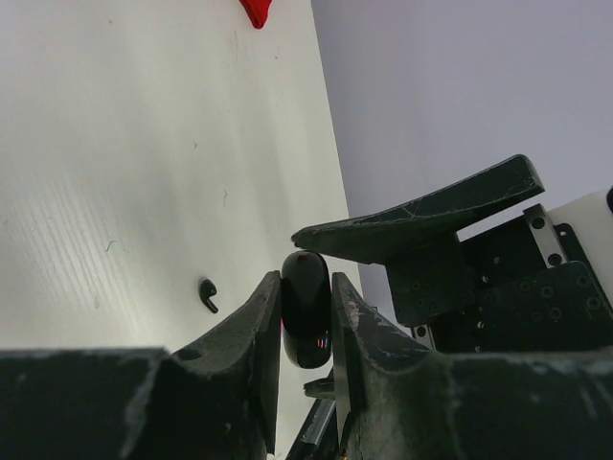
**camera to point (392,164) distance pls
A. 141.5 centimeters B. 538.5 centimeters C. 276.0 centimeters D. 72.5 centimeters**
D. 72.5 centimeters

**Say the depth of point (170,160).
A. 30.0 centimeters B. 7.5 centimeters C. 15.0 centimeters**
A. 30.0 centimeters

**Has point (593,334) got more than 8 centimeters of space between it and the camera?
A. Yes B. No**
A. Yes

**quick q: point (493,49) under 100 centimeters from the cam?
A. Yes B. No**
A. Yes

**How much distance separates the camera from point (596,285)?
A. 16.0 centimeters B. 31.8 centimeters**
A. 16.0 centimeters

